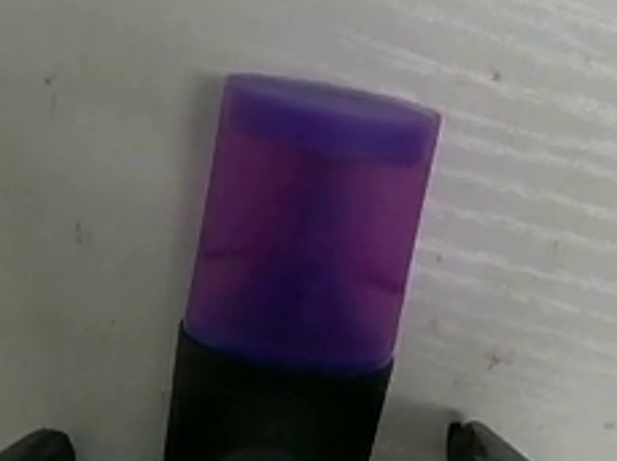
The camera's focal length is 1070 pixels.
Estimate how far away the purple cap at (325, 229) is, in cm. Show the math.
Actual span ≈ 2.5 cm
Opposite edges: (206, 207), (412, 245)
Span in pixels = √((412 − 206)² + (245 − 207)²) = 209 px
Depth = focal length × actual span ÷ span in pixels = 1070 × 2.5 ÷ 209 = 12.8 cm
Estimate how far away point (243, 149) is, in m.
0.12
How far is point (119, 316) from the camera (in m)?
0.14
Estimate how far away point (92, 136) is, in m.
0.14
